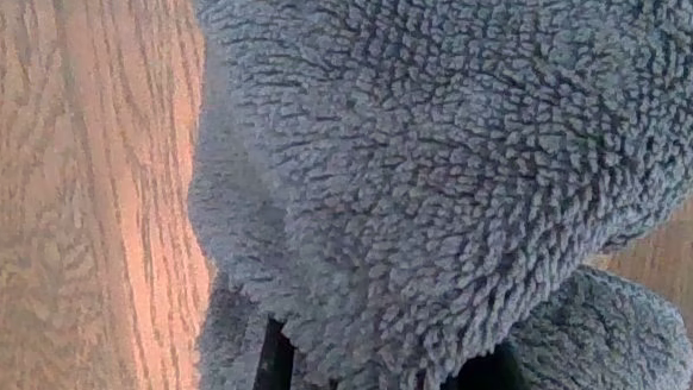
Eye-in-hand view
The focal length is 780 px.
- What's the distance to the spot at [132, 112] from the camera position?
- Around 47.6 cm.
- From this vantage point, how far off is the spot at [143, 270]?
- Around 51.7 cm.
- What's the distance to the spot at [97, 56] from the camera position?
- Around 46.2 cm.
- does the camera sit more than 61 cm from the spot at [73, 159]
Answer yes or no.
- No.
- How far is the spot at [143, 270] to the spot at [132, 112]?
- Around 11.0 cm.
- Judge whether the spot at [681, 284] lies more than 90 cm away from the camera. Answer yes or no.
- No.
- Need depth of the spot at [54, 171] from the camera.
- Around 48.8 cm.
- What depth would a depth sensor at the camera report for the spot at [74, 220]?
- Around 50.2 cm.
